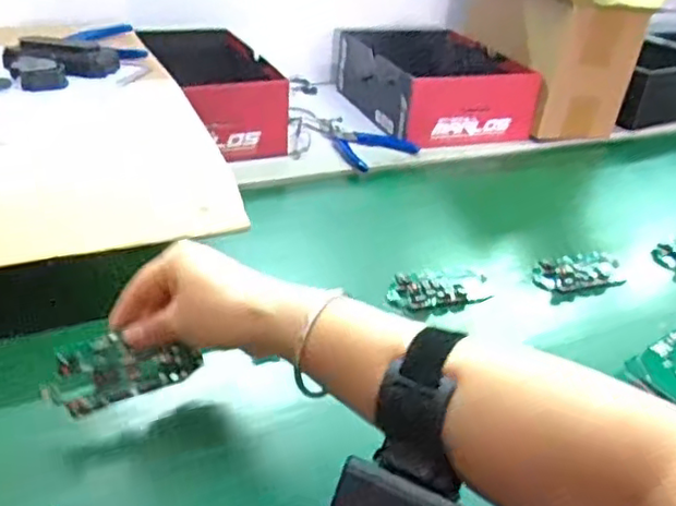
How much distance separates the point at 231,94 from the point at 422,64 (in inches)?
10.41

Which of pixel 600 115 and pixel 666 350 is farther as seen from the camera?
pixel 600 115

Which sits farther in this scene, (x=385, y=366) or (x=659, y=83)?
(x=659, y=83)

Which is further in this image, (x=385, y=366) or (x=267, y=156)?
(x=267, y=156)

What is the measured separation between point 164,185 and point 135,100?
12.6cm

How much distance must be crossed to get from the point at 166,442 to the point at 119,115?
313 mm

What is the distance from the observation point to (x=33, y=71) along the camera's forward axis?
0.62 m

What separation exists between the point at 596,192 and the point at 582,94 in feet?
0.59

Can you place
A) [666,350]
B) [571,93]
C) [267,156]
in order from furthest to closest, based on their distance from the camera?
[571,93]
[267,156]
[666,350]

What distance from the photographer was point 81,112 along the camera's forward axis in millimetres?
618

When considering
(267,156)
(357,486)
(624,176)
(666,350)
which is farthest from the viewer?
(624,176)

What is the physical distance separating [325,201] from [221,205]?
0.43 metres

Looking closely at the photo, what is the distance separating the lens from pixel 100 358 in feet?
1.43

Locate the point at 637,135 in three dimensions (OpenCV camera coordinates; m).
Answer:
(0.401, -0.157, 0.914)

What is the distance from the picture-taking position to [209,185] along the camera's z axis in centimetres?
55.8

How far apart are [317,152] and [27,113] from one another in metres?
0.32

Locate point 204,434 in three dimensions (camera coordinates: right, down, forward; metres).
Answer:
(-0.091, 0.123, 0.464)

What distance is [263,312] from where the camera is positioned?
0.37 meters

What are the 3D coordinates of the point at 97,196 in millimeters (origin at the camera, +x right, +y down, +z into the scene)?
(-197, -46, 561)

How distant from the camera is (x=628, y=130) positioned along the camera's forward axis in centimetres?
90.6

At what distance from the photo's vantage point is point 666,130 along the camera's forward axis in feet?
3.00

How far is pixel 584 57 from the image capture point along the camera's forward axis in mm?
831

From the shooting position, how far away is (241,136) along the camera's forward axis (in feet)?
2.48
